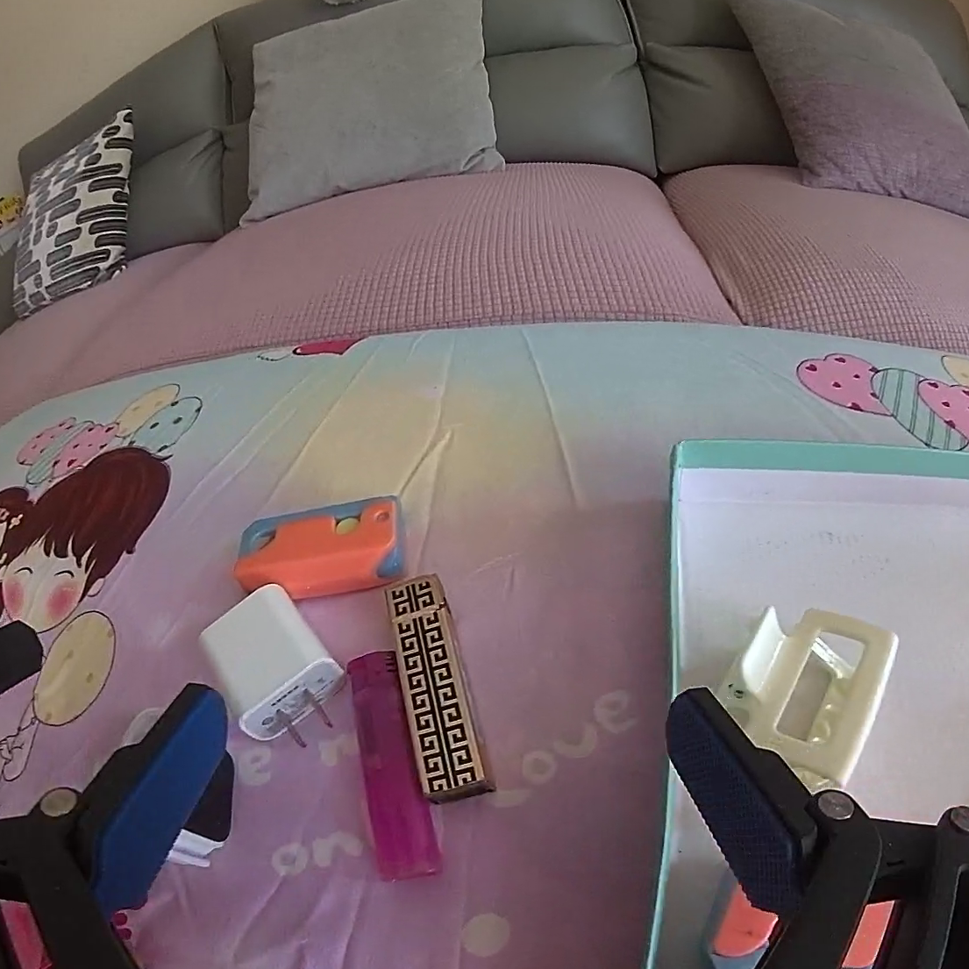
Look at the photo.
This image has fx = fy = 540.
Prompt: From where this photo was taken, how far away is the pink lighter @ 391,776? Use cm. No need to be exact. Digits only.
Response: 16

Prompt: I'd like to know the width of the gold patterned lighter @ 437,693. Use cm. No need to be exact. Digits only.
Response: 2

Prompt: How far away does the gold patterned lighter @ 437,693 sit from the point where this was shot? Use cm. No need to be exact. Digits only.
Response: 17

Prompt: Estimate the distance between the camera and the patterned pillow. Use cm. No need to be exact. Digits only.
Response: 73

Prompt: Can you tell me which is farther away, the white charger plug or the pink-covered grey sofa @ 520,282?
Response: pink-covered grey sofa

